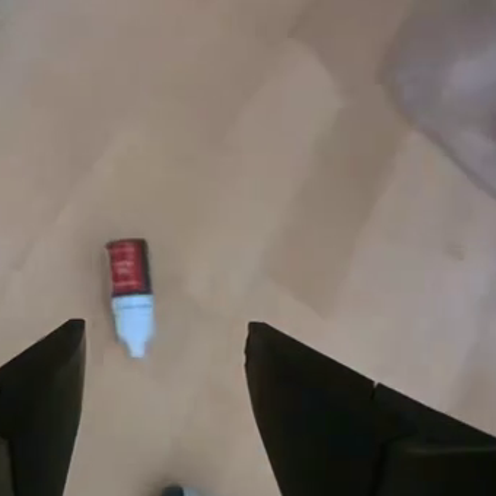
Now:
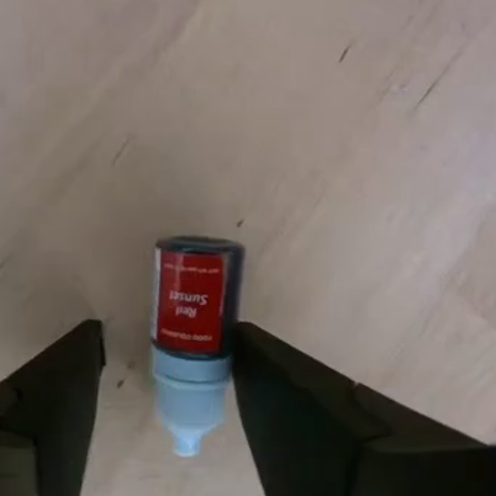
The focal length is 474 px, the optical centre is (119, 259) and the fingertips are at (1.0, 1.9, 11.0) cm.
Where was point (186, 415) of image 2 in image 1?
[132, 329]
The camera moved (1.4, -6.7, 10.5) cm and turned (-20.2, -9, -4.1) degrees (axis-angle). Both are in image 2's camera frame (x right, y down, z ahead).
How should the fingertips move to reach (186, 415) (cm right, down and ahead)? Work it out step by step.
Match in image 1: (132, 329)
Lens distortion: small
With the camera's turn undone = (132, 329) rotated by (20.2, 9, 4.1) degrees = (210, 163)
Shift in y = 163 - 415 = -252 px
Pixels from centre = 163 - 259 = -96 px
Depth = (focal length * move down - pixels from centre * move ahead) / shift = (474 * (-6.7) - (-96) * 10.5) / (-252) = (-3175.8 - (-1008)) / (-252) = -2167.8 / (-252) = 8.6 cm
Right of the camera = (x - centre x) * depth / focal length = (186 - 119) * 8.6 / 474 = 1.2 cm
Down from the camera = (y - centre y) * depth / focal length = (415 - 259) * 8.6 / 474 = 2.8 cm
Offset = (right, down, depth) - fingertips = (1.2, 2.8, 8.6) - (1.0, 1.9, 11.0) = (0.2, 0.9, -2.4) cm
Between the fingers? maybe
